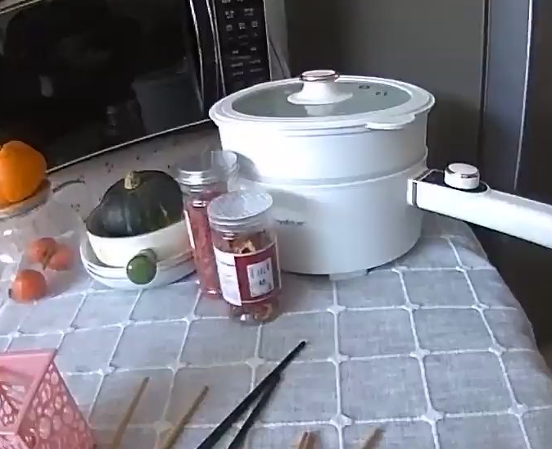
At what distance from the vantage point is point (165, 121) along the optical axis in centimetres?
71.9

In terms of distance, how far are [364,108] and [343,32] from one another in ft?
1.401

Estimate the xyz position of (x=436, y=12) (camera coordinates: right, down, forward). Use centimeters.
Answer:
(20.8, -31.3, 64.6)

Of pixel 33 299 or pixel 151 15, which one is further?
pixel 151 15

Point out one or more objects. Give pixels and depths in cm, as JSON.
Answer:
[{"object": "white electric pot", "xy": [328, 179], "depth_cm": 47.0}, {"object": "empty pink lattice holder", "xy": [26, 435], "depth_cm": 27.5}, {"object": "grey checked tablecloth", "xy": [442, 401], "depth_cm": 36.5}, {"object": "squash", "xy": [135, 220], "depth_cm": 54.5}]

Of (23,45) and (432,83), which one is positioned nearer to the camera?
(23,45)

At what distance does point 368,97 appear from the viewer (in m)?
0.526

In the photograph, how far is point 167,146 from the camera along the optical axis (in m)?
0.755

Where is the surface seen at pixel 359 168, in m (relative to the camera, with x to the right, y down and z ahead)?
(0.076, -0.054, 0.468)

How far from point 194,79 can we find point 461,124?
373 mm

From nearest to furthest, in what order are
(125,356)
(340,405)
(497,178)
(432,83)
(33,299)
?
(340,405), (125,356), (33,299), (497,178), (432,83)

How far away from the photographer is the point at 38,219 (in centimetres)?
56.9

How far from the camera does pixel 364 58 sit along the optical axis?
0.820 metres

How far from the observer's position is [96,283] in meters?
0.589

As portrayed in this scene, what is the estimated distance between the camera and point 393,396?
37.7 cm

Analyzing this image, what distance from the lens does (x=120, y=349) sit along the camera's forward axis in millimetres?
471

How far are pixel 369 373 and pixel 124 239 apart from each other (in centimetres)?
28.5

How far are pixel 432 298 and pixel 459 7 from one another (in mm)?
402
